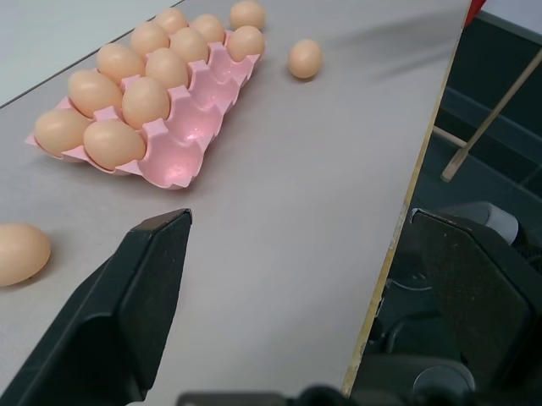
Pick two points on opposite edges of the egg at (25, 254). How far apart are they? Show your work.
Real span ≈ 3.3 cm
Opposite edges: (25, 224), (25, 278)
Apparent span = 278 - 224 = 54 px
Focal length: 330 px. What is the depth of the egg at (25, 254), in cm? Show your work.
Depth = focal length * real span / apparent span = 330 * 3.3 / 54 = 20.2 cm
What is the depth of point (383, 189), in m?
0.288
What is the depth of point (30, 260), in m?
0.200
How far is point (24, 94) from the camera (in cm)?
32.2
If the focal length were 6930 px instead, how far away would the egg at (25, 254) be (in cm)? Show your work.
Depth = focal length * real span / apparent span = 6930 * 3.3 / 54 = 423.5 cm
